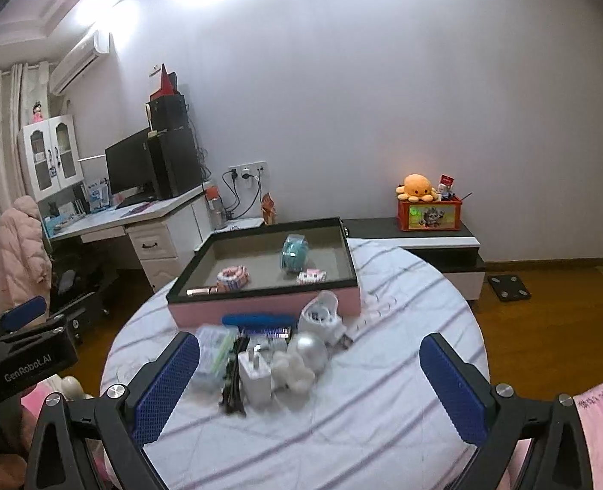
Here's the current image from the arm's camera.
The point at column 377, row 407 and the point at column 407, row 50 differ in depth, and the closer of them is the point at column 377, row 407.
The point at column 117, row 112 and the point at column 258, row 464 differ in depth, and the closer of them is the point at column 258, row 464.
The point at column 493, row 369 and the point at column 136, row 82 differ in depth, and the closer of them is the point at column 493, row 369.
